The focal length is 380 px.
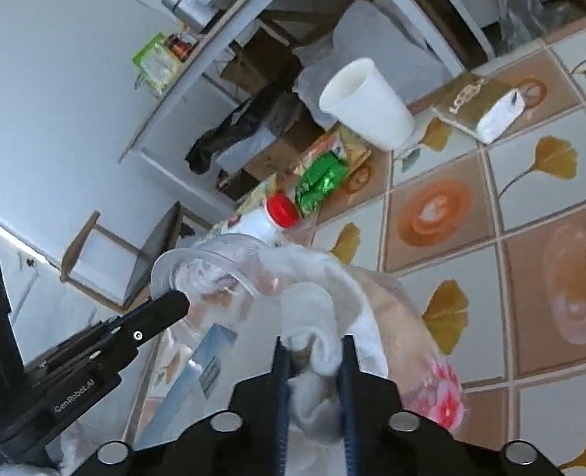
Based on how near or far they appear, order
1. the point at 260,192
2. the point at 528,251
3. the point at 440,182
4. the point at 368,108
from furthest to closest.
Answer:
the point at 260,192 → the point at 368,108 → the point at 440,182 → the point at 528,251

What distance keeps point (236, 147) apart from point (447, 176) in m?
1.149

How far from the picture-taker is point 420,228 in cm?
29.6

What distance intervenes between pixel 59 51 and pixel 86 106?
0.451 meters

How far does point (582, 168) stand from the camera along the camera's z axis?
0.200 metres

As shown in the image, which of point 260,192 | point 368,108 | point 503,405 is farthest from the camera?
point 260,192

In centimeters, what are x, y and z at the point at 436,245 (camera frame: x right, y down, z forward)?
(10.8, 0.5, 27.2)

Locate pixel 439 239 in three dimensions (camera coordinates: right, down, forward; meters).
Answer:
(0.111, 0.000, 0.273)

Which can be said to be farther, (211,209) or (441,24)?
(211,209)

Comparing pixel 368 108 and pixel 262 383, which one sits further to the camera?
pixel 368 108

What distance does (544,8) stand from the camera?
73.4 cm

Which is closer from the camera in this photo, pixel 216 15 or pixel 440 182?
pixel 440 182

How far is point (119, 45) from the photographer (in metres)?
1.993

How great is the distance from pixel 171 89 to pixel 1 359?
1.031 m

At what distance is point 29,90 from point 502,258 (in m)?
2.313

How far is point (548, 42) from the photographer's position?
0.285m

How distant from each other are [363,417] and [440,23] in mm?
1524

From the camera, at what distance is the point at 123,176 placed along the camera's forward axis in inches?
75.02

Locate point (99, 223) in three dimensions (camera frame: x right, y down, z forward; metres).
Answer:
(-0.972, -0.081, 1.730)

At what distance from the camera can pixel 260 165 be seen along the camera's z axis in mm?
1424

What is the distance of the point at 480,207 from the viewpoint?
0.259 meters

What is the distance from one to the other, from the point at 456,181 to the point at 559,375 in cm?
18.6

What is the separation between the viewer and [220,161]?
144.6 centimetres
